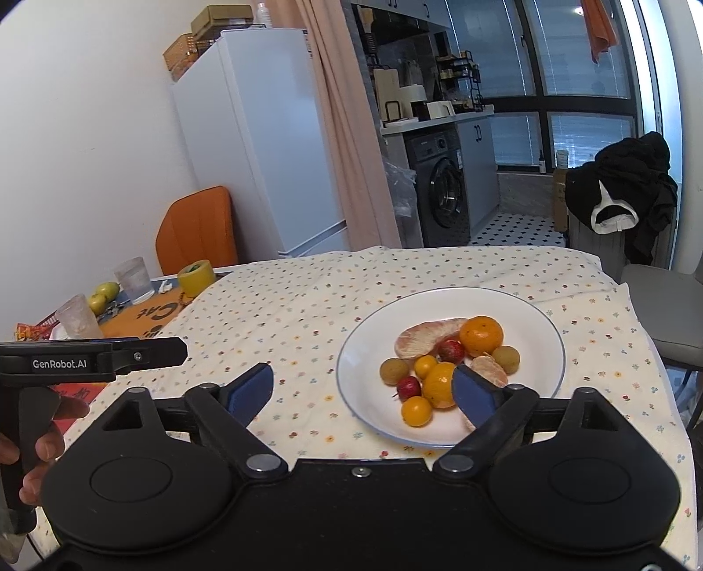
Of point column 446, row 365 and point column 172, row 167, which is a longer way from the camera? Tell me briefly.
Point column 172, row 167, by depth.
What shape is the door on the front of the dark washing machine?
Round
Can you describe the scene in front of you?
A table with a light patterned cloth holds a white plate of assorted fruit, with a black gripper in the foreground. At the left are clear cups, a roll of yellow tape and a hand holding a black device. Behind the table are an orange chair, a tall white cabinet or fridge, a pinkish curtain, and a dark front-loading washing machine near the windows.
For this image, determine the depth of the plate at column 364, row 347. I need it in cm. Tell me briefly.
Maybe 32.6 centimetres.
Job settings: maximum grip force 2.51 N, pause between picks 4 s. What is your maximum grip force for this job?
My maximum grip force for this job is 2.51 N.
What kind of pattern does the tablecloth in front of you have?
Small scattered colorful motifs on cream
